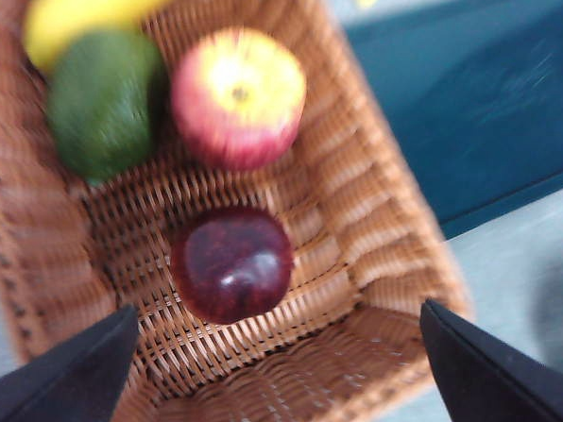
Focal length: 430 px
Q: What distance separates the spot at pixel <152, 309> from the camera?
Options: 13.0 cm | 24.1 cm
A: 24.1 cm
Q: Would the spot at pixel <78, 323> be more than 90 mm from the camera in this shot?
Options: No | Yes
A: Yes
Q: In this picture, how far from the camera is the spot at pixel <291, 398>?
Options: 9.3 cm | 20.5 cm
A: 20.5 cm
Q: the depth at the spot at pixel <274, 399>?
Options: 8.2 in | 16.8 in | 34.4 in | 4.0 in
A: 8.2 in
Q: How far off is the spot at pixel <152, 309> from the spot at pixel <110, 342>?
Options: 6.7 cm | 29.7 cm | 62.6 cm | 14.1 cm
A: 14.1 cm
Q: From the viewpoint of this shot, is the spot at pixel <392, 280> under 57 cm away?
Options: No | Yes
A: Yes
